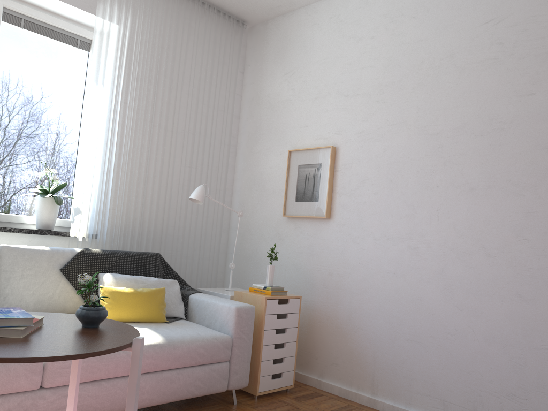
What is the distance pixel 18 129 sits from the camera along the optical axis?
3.20m

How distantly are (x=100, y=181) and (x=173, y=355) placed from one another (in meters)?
1.43

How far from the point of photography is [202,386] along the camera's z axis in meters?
2.59

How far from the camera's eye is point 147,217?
3536 mm

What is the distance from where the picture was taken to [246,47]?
169 inches

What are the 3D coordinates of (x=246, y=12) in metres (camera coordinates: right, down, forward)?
(-0.23, -1.71, 4.02)

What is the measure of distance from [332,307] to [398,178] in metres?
1.01

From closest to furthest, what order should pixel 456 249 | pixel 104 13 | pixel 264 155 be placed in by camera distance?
pixel 456 249 → pixel 104 13 → pixel 264 155

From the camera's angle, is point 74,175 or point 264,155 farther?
point 264,155

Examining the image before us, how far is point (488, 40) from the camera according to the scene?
276 cm

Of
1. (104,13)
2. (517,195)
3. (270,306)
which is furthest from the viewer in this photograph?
(104,13)

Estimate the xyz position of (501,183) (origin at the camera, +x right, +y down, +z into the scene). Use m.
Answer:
(1.25, -0.17, 2.62)

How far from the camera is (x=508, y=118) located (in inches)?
104

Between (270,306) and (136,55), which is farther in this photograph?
(136,55)

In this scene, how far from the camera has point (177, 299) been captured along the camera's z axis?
9.90ft

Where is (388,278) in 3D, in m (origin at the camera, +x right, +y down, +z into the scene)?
(0.73, 0.42, 3.05)

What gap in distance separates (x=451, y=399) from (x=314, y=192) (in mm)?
1619

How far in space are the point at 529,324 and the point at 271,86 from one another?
264 cm

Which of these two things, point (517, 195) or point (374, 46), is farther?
point (374, 46)

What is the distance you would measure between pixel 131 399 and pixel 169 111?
273cm

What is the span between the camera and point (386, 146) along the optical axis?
3162 mm

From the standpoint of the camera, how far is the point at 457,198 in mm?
2784

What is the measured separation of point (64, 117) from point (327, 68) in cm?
196
